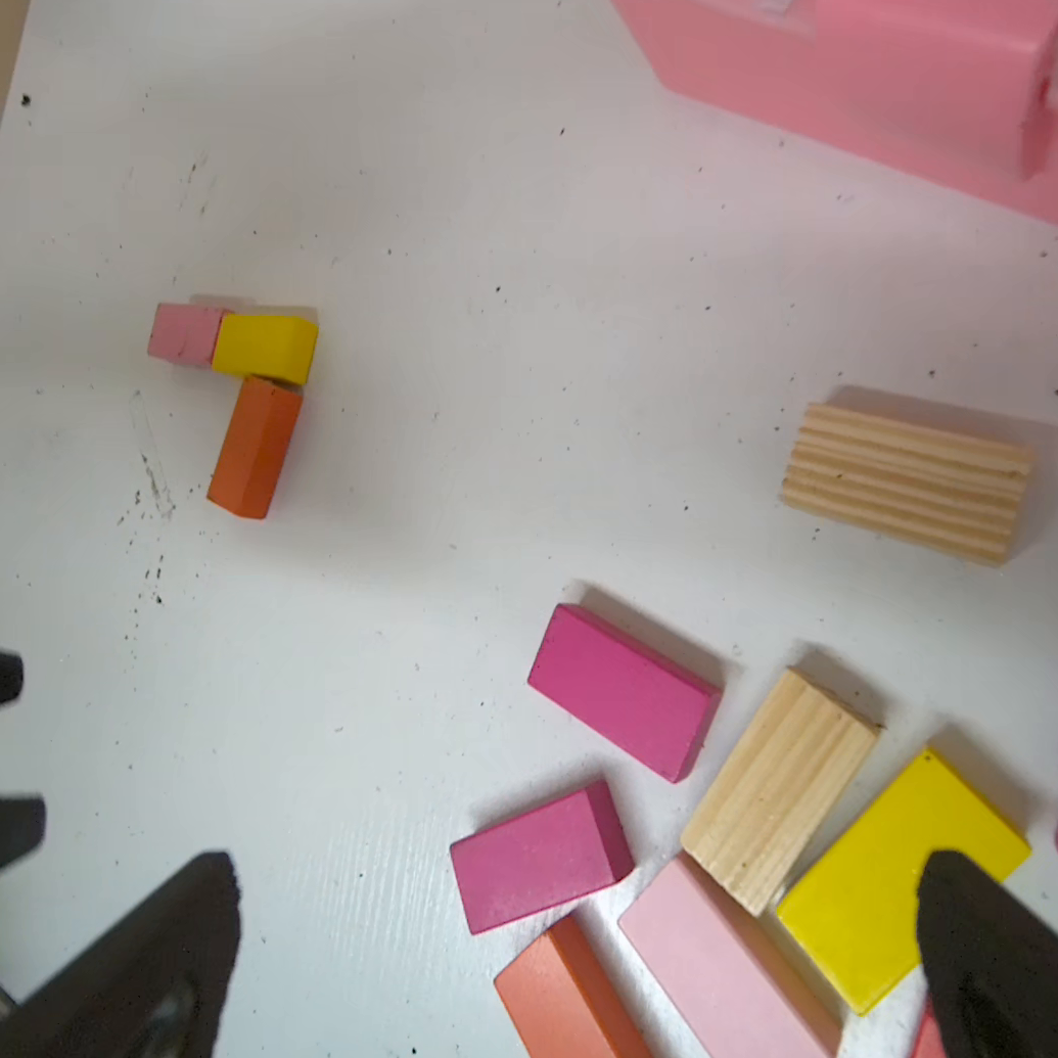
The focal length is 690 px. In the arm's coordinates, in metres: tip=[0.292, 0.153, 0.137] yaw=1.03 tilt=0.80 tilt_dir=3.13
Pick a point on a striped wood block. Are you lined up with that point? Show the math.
Striped wood block: pixel (779, 790)
Where the gripper would land, going straight down: (759, 780)
Offset right in the picture ≈ 0.006 m
Offset up in the picture ≈ -0.002 m
Picture right, in the arm's axes = (cos(yaw), sin(yaw)) = (cos(1.03), sin(1.03)) = (0.515, 0.857)
Picture up, in the arm's axes = (-sin(yaw), cos(yaw)) = (-0.857, 0.515)
Move = offset right × picture right + offset up × picture up = 0.006 × (0.515, 0.857) + (-0.002) × (-0.857, 0.515) = (0.005, 0.004) m
Goal = tip + move = (0.292, 0.153) + (0.005, 0.004) = (0.297, 0.157) m
Length of the move = √(0.005² + 0.004²) = 0.006 m
Lined up (within 0.02 m)? 0.006 < 0.02, so yes
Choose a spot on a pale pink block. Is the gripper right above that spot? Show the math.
Pale pink block: pixel (727, 979)
Where the gripper would land, going straight down: (759, 780)
Offset right in the picture ≈ -0.012 m
Offset up in the picture ≈ -0.050 m
Picture right, in the arm's axes = (cos(yaw), sin(yaw)) = (cos(1.03), sin(1.03)) = (0.515, 0.857)
Picture up, in the arm's axes = (-sin(yaw), cos(yaw)) = (-0.857, 0.515)
Move = offset right × picture right + offset up × picture up = -0.012 × (0.515, 0.857) + (-0.050) × (-0.857, 0.515) = (0.037, -0.036) m
Goal = tip + move = (0.292, 0.153) + (0.037, -0.036) = (0.329, 0.117) m
Length of the move = √(0.037² + (-0.036)²) = 0.052 m
Lined up (within 0.02 m)? 0.052 ≥ 0.02, so no
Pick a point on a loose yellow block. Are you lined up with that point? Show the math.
Loose yellow block: pixel (870, 881)
Where the gripper would land, going straight down: (759, 780)
Offset right in the picture ≈ 0.027 m
Offset up in the picture ≈ -0.022 m
Picture right, in the arm's axes = (cos(yaw), sin(yaw)) = (cos(1.03), sin(1.03)) = (0.515, 0.857)
Picture up, in the arm's axes = (-sin(yaw), cos(yaw)) = (-0.857, 0.515)
Move = offset right × picture right + offset up × picture up = 0.027 × (0.515, 0.857) + (-0.022) × (-0.857, 0.515) = (0.033, 0.012) m
Goal = tip + move = (0.292, 0.153) + (0.033, 0.012) = (0.325, 0.165) m
Length of the move = √(0.033² + 0.012²) = 0.035 m
Lined up (within 0.02 m)? 0.035 ≥ 0.02, so no
